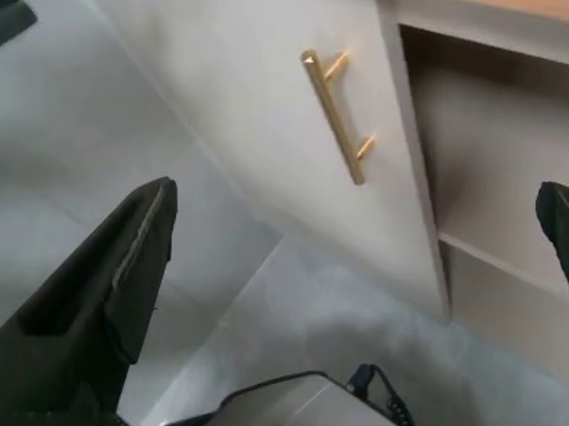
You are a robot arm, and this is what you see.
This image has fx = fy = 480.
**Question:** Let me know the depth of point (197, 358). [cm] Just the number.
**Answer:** 105.4

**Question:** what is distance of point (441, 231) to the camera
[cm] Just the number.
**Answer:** 53.9

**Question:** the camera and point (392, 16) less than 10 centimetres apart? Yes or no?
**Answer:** no

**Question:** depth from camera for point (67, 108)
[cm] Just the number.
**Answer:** 64.5

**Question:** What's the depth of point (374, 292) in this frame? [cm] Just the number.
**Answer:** 97.3

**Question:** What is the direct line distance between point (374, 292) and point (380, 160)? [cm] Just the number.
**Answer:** 58.6

